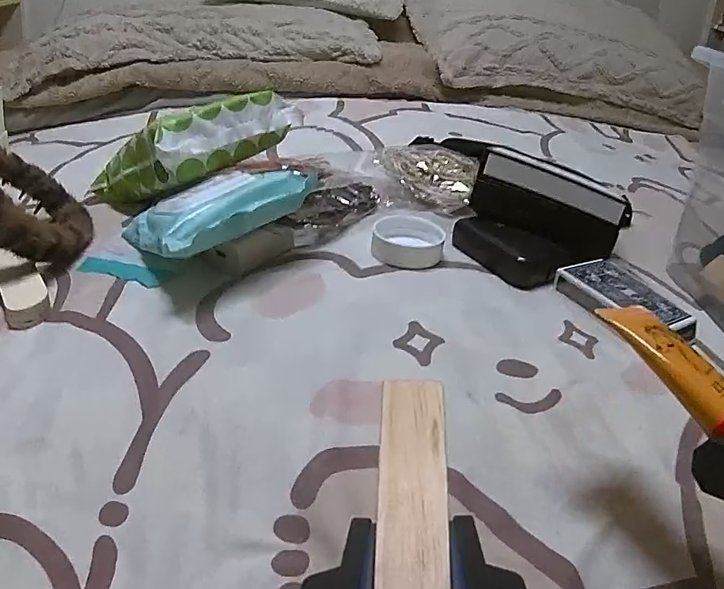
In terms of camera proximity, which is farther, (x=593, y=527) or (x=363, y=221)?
(x=363, y=221)

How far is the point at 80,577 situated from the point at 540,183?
35.9 cm

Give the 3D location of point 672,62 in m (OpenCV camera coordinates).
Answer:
(0.677, -0.591, 0.869)

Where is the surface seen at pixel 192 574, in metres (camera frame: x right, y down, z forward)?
(-0.063, 0.094, 0.143)

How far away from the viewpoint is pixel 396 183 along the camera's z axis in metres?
0.403

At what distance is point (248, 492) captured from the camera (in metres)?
0.175

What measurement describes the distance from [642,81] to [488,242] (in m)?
0.823

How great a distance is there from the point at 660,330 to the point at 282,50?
0.771m

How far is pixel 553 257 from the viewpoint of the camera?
12.83 inches

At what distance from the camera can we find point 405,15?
93.4cm

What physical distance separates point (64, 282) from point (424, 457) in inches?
12.30

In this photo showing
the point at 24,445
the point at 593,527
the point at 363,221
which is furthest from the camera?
the point at 363,221

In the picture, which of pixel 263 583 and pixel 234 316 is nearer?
pixel 263 583

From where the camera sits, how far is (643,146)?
0.728 m

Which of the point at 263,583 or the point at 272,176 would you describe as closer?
the point at 263,583

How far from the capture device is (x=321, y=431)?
20.3 centimetres

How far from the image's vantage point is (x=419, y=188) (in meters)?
0.398

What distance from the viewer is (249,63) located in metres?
0.731

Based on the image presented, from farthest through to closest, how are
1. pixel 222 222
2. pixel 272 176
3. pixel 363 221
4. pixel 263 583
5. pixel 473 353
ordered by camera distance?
pixel 363 221, pixel 272 176, pixel 222 222, pixel 473 353, pixel 263 583

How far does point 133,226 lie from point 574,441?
338 mm

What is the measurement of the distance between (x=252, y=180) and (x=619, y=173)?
490mm

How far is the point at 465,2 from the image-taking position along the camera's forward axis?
0.872m

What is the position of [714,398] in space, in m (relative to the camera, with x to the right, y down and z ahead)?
(0.110, 0.027, 0.120)
